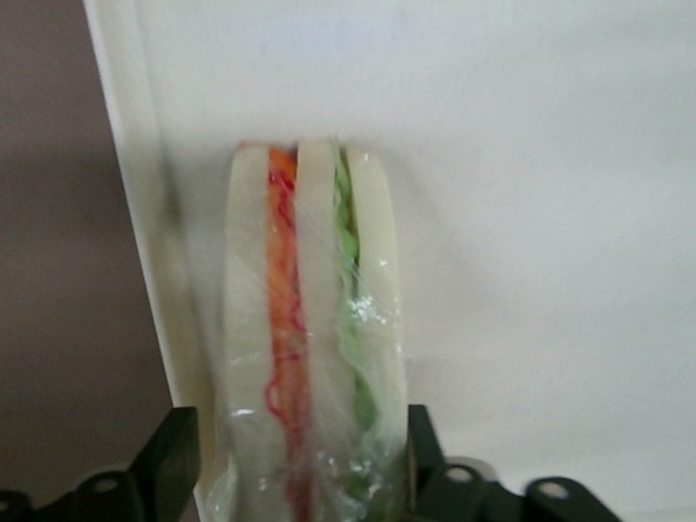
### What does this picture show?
A plastic-wrapped sandwich with orange-red and green fillings lies on a white surface between the black jaws of a gripper.

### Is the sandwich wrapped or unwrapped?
The sandwich is wrapped in clear plastic.

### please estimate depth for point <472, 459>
About 21.4 cm

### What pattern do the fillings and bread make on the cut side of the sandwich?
Stripes of white, orange-red and green

